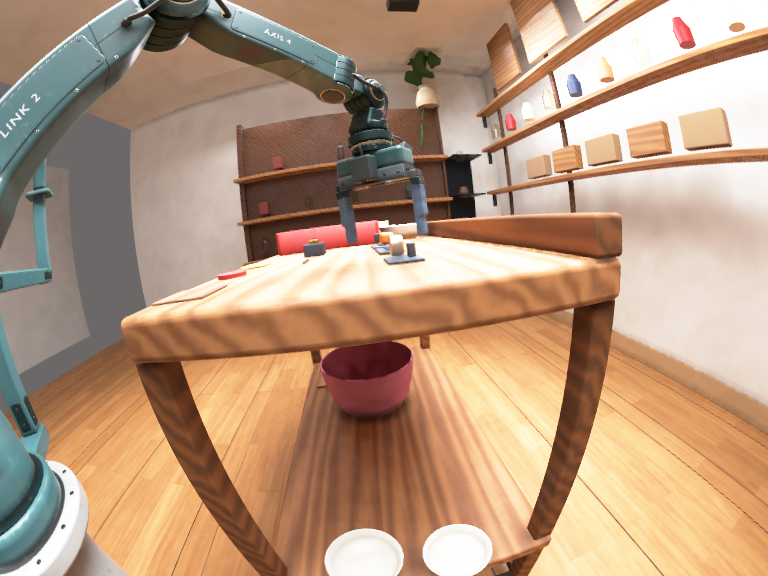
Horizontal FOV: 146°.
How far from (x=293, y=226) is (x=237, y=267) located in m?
1.058

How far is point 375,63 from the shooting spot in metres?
3.016

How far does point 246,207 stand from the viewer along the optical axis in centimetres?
302.0

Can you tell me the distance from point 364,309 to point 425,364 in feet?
4.145

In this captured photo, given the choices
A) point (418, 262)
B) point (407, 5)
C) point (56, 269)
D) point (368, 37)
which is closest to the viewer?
point (418, 262)

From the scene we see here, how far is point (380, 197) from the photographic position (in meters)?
3.204

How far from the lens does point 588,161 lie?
5.206 feet

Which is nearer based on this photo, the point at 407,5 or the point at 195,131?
the point at 407,5

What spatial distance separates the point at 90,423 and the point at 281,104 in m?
4.010

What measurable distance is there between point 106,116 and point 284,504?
470.9cm

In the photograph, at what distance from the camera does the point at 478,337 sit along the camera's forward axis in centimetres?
266.8

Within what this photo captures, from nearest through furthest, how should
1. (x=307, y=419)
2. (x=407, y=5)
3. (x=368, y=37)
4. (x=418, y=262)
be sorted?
1. (x=418, y=262)
2. (x=307, y=419)
3. (x=407, y=5)
4. (x=368, y=37)

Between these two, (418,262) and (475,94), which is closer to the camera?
(418,262)

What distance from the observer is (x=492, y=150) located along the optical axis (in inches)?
117.29

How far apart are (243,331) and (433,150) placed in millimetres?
3375

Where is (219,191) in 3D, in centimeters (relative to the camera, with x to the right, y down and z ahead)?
(-211.9, -124.3, 333.7)

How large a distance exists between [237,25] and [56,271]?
20.713 feet

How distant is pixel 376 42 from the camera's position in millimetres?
2530

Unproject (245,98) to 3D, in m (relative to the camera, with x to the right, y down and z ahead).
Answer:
(-1.827, -2.500, 3.124)

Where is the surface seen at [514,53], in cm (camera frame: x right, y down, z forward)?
(121.6, -218.5, 201.3)

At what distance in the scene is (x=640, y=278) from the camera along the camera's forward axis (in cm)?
165.4

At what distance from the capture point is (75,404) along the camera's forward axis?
1.577 metres

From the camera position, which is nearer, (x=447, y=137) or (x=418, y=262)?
(x=418, y=262)
